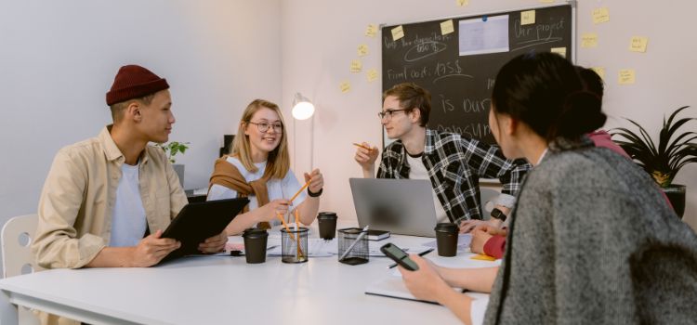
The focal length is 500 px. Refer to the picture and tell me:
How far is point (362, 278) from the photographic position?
1.28m

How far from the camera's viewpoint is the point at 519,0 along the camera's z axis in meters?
3.15

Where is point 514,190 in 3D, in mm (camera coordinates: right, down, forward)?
(717, 122, 2162)

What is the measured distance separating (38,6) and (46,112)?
1.69ft

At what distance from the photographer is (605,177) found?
25.4 inches

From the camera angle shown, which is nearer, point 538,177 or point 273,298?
point 538,177

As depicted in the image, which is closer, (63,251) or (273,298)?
(273,298)

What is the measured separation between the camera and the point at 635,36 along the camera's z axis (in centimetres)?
286

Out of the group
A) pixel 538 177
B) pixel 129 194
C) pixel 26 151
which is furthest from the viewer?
pixel 26 151

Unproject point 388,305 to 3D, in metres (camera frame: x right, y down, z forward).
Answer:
(0.08, 0.30, 1.04)

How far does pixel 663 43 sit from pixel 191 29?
2834mm

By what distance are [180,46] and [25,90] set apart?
103cm

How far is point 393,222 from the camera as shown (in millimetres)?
1866

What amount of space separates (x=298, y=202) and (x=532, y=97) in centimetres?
172

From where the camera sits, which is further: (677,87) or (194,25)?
(194,25)

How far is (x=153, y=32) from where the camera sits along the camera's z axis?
119 inches

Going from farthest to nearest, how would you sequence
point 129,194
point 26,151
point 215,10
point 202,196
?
point 215,10 > point 202,196 > point 26,151 > point 129,194

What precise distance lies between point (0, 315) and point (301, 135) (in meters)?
2.84

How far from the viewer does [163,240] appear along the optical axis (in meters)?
1.42

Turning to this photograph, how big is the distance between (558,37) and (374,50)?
1.26 metres

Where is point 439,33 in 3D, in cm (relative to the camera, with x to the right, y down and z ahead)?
(61, -87, 339)

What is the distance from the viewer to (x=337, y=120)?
12.6 ft

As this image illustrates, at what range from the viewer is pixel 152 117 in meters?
1.75
